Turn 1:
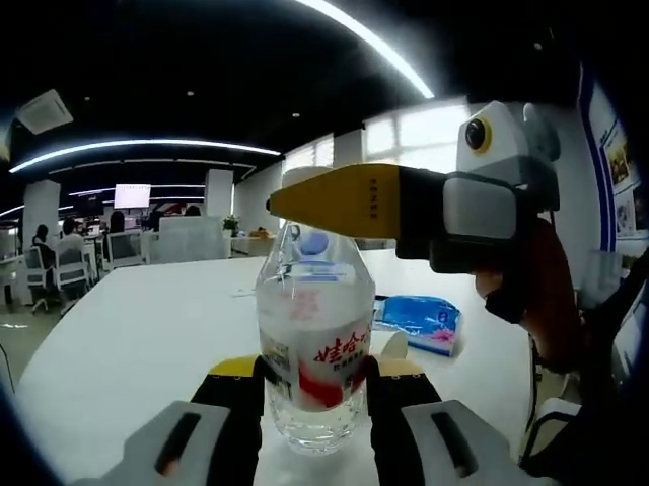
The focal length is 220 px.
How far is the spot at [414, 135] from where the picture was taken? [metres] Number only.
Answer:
2.187
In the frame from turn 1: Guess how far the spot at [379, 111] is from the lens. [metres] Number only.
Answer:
2.506
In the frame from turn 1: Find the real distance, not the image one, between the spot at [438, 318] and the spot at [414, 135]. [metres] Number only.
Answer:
2.697
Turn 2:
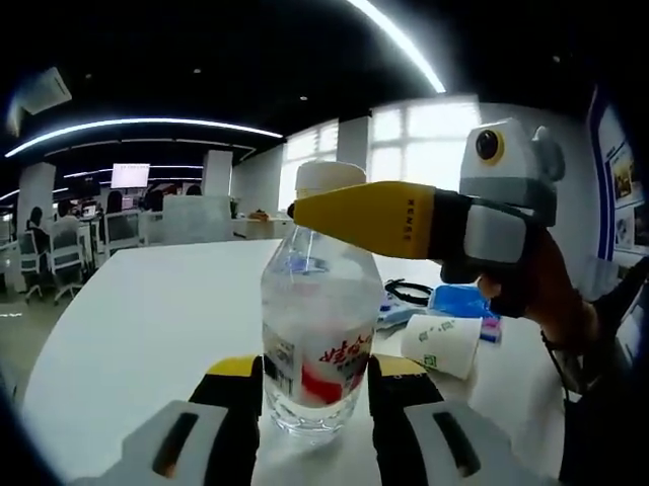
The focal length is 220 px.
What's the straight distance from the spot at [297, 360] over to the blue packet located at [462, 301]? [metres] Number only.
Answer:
0.327
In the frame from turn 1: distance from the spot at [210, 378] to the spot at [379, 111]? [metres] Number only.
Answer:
3.394
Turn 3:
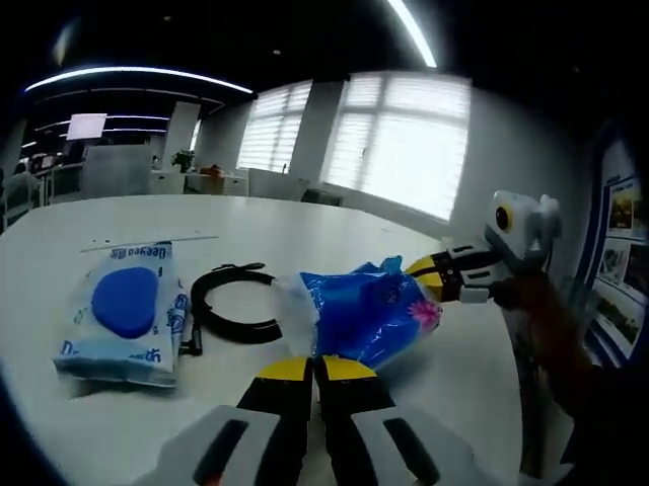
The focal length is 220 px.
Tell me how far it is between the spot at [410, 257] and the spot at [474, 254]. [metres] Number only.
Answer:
0.448
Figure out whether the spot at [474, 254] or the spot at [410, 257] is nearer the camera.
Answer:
spot at [474, 254]
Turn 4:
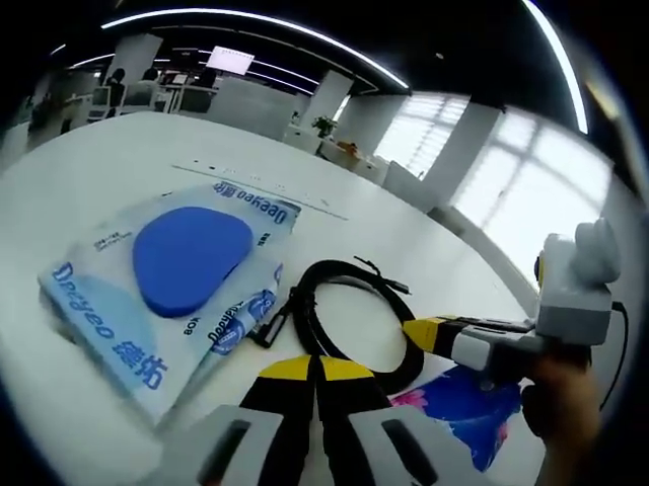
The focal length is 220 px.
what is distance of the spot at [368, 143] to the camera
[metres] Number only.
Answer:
4.038
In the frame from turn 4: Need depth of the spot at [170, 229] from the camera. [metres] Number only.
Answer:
0.124
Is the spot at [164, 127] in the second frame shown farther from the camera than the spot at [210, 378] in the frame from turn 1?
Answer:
yes
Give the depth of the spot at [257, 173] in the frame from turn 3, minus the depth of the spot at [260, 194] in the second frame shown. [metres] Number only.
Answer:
-3.620
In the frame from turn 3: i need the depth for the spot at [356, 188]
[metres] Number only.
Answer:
2.337
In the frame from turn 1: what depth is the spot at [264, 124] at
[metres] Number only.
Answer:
3.243
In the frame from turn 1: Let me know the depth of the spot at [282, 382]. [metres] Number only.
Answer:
0.090
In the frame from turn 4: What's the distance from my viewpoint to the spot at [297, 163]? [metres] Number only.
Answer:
0.538
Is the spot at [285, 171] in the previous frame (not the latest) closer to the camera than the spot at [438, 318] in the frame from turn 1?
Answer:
no
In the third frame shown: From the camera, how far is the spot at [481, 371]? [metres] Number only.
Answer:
0.184
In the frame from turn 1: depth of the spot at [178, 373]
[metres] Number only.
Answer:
0.182
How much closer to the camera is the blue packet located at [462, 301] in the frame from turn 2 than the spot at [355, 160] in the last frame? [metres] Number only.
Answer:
2.604
